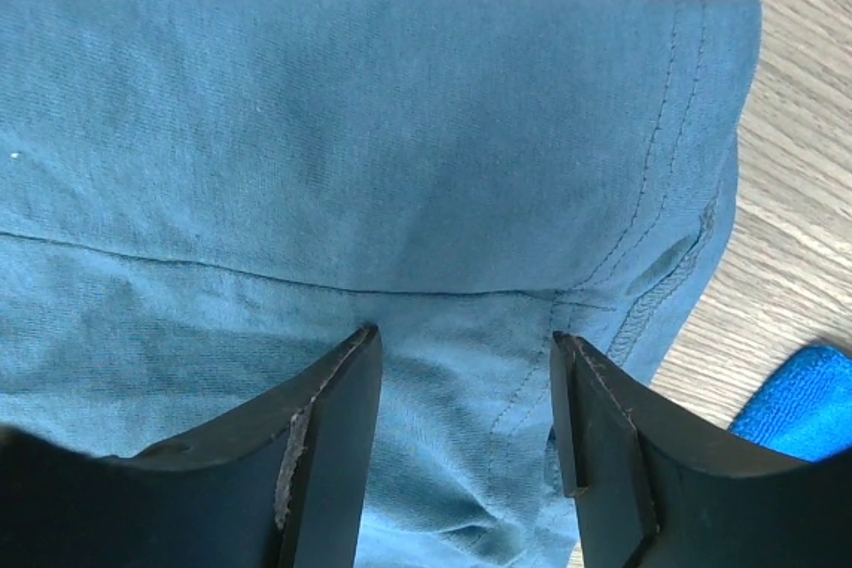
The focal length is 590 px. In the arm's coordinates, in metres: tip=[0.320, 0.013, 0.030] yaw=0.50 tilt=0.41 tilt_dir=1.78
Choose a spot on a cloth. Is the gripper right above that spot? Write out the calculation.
Cloth: pixel (246, 178)
Going straight down, the gripper lands at: (465, 333)
Gap right in the image ≈ -0.045 m
Gap up in the image ≈ 0.049 m
Image right, in the arm's axes = (cos(yaw), sin(yaw)) = (cos(0.50), sin(0.50)) = (0.878, 0.479)
Image up, in the arm's axes = (-sin(yaw), cos(yaw)) = (-0.479, 0.878)
Move = gap right · image right + gap up · image up = -0.045 · (0.878, 0.479) + 0.049 · (-0.479, 0.878) = (-0.063, 0.021) m
New position = tip + move = (0.320, 0.013) + (-0.063, 0.021) = (0.257, 0.034) m
Distance to move = √((-0.063)² + 0.021²) = 0.066 m
Lined up (within 0.02 m)? 0.066 ≥ 0.02, so no
